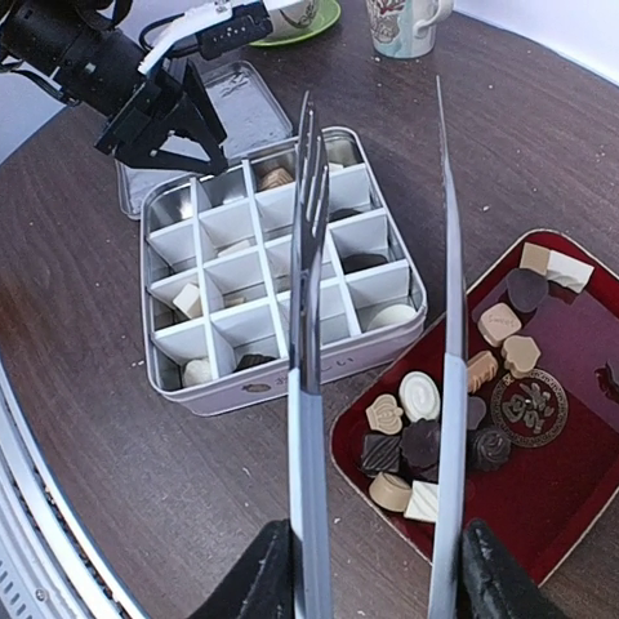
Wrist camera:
Input: Say someone nudges the dark red tray at (552, 489) straight toward the middle of the picture. Would it slide left or right?
Output: Left.
Input: If this photo were mirrored left to right, would the part of the white compartmented plastic box at (195, 218) end up on the right half?
Output: Yes.
Input: If a curtain were drawn across the photo starting from the right edge, would the dark red tray at (552, 489) be hidden before the centre is?
Output: Yes.
